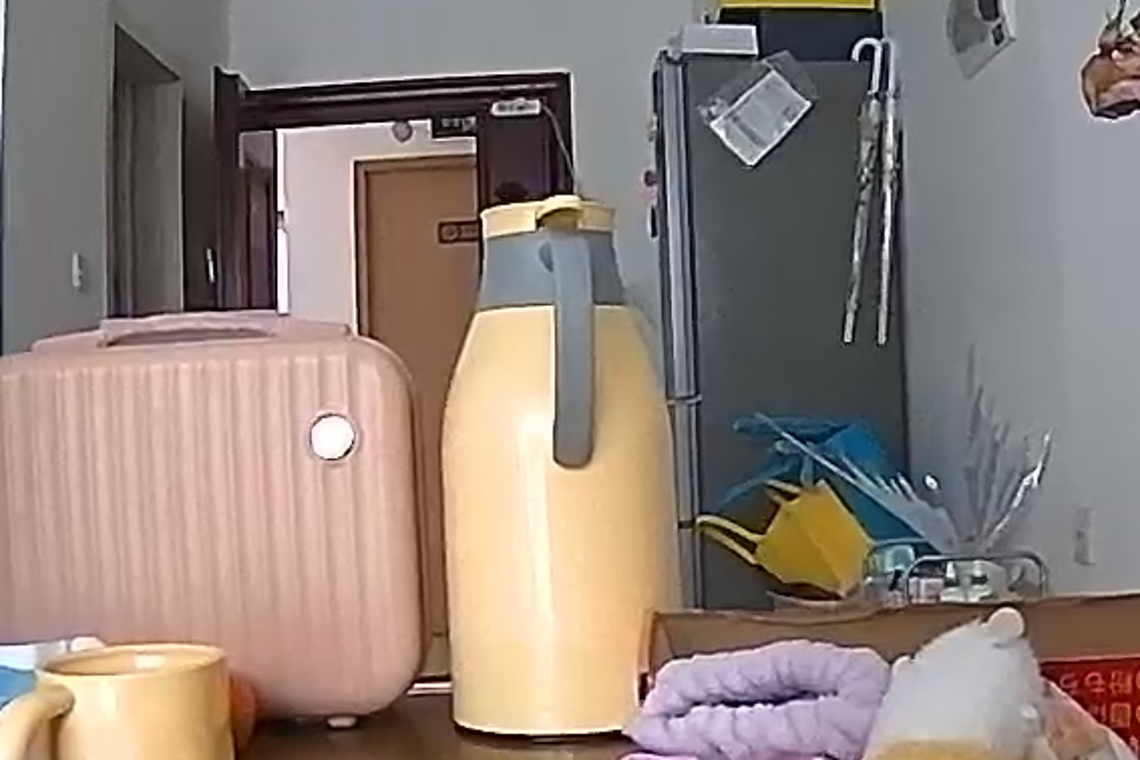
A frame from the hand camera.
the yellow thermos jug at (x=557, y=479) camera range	846 mm
